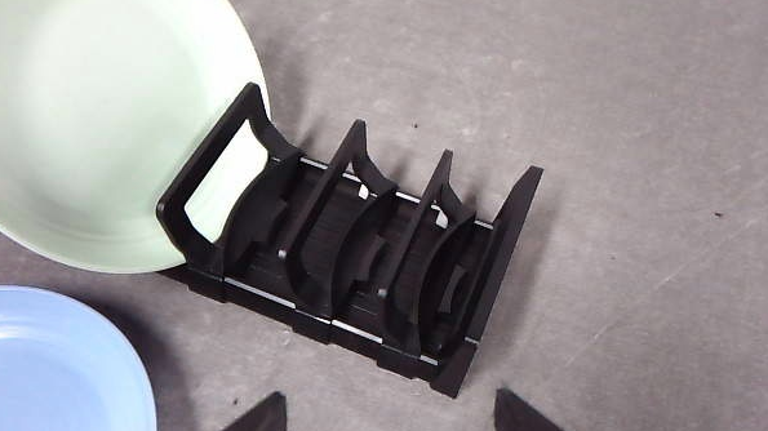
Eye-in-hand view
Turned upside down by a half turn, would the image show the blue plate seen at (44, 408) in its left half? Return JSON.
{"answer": "no"}
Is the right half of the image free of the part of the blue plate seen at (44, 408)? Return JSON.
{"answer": "yes"}
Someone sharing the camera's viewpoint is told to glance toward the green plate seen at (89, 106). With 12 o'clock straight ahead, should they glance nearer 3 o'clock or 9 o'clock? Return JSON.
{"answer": "9 o'clock"}
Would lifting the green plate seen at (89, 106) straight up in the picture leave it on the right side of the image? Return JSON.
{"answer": "no"}
